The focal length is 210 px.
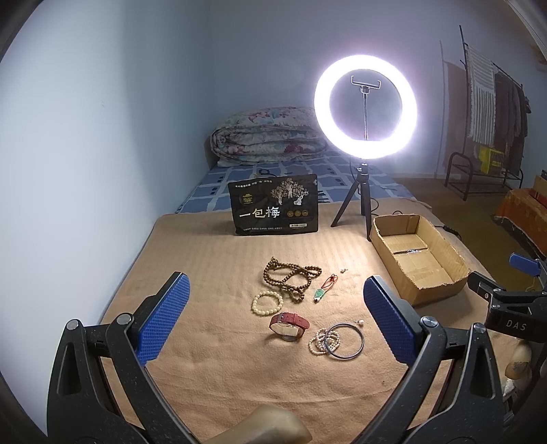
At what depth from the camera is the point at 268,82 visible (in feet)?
4.69

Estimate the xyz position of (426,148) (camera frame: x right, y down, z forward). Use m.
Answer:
(1.578, -0.700, 1.686)

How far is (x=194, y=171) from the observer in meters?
1.03

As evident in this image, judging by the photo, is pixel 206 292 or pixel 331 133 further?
pixel 331 133

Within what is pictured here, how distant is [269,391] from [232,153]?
1.19 meters

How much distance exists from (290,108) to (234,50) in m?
0.75

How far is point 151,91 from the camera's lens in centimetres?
58.0

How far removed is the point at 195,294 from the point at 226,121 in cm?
103.1

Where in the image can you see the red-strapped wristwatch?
[289, 325]

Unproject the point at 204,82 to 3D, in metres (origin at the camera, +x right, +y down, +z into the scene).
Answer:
(-0.458, -0.878, 1.137)

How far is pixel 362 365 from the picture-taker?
0.25 meters

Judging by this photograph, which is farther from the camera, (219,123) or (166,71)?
(219,123)

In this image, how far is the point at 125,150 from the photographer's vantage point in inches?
19.12

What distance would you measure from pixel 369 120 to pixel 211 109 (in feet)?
3.96

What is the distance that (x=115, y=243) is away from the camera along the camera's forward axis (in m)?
0.44

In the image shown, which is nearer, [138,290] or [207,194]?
[138,290]

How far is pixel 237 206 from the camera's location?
571mm

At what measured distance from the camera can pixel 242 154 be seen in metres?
1.22
